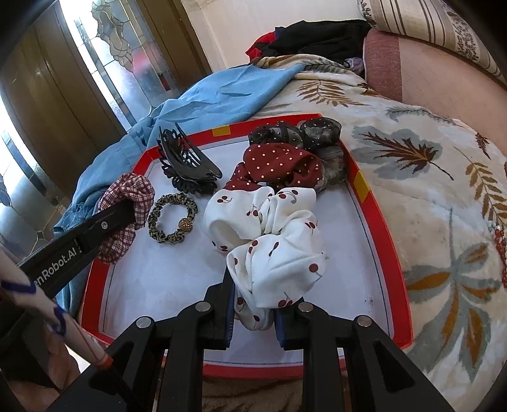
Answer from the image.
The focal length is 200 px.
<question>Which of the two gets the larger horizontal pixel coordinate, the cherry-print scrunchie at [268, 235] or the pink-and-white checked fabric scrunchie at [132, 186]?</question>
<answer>the cherry-print scrunchie</answer>
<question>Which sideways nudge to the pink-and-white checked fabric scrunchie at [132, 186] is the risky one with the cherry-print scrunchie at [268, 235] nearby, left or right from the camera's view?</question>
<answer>right</answer>
